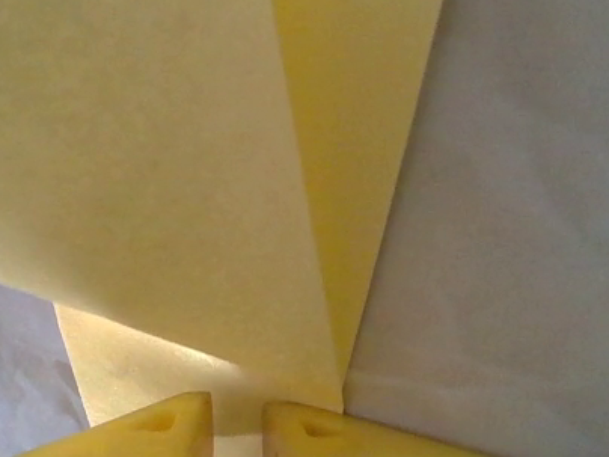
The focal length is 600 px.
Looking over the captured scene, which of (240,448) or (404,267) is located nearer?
(404,267)

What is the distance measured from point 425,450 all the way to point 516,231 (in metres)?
0.03

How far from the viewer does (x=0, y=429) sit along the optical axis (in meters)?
0.16

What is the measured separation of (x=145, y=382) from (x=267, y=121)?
58 millimetres

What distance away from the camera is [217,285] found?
0.09m

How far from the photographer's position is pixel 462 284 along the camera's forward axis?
0.07 meters

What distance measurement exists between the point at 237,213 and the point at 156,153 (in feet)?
0.05

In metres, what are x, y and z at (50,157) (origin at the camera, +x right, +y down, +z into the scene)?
(-0.042, -0.012, 0.094)

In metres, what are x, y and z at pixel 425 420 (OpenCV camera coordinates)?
(0.015, 0.024, 0.077)

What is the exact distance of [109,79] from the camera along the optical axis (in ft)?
0.27

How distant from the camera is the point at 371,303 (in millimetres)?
76

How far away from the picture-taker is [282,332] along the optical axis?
83 mm

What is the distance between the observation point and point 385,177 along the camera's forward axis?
68 millimetres

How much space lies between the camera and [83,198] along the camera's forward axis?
0.09m

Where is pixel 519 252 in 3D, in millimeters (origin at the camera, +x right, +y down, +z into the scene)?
(22, 2, 63)

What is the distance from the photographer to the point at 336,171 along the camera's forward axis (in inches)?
2.77

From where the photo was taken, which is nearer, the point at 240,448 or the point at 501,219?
the point at 501,219

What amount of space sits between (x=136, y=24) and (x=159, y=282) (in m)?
0.04

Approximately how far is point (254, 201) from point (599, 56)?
4.2 centimetres

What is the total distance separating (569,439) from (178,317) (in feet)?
0.18

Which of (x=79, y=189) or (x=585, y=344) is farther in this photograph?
(x=79, y=189)
